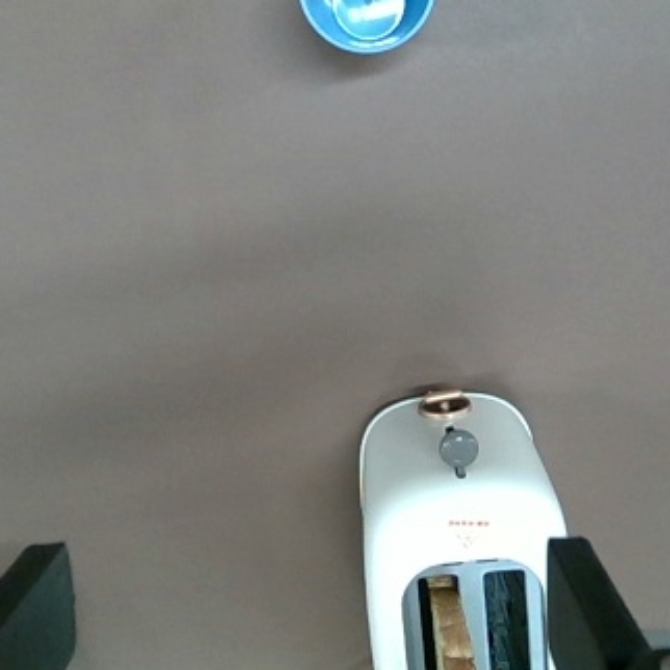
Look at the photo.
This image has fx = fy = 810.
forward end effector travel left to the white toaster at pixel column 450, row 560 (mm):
298
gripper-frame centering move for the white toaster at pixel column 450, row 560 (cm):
right: 6.6, down: 15.4
